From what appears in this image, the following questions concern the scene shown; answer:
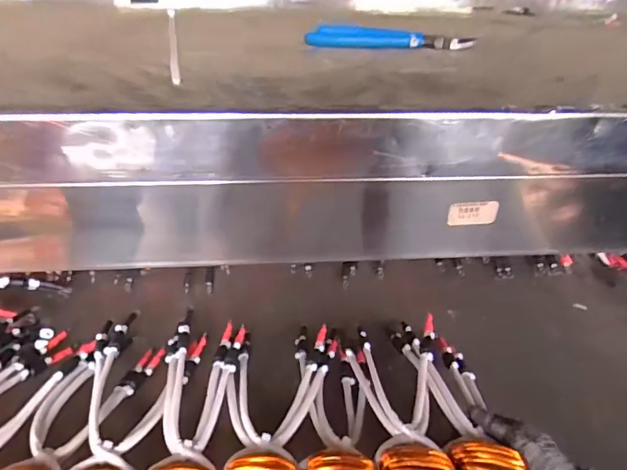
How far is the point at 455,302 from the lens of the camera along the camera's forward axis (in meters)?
0.753

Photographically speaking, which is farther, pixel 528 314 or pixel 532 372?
pixel 528 314

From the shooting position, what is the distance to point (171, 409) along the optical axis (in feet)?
1.492

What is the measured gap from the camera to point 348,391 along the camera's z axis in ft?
1.797

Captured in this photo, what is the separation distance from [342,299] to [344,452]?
0.329 meters

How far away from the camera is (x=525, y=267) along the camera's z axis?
85.3cm

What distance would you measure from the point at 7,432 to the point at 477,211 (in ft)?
1.579

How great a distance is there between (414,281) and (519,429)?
13.87 inches

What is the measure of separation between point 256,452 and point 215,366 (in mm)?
128

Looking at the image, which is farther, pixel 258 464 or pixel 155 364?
pixel 155 364

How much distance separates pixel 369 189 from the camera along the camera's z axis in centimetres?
48.5

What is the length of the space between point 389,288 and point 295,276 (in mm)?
160

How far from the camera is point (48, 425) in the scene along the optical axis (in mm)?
445

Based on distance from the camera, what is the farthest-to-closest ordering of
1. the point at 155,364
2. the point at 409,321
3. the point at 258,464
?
the point at 409,321, the point at 155,364, the point at 258,464

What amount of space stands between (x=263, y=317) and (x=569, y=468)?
0.440 m

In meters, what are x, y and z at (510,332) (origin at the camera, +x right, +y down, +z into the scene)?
(0.286, 0.143, 0.680)

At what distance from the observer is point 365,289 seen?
768 mm

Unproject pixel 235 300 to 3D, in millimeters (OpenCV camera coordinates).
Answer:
(-129, 109, 743)

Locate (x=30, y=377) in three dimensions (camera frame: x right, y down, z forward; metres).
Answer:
(-0.341, 0.172, 0.525)

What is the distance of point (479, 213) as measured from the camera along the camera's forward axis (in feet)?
0.607

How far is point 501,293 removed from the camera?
2.553 ft

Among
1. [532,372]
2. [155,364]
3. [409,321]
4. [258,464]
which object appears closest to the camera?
[258,464]
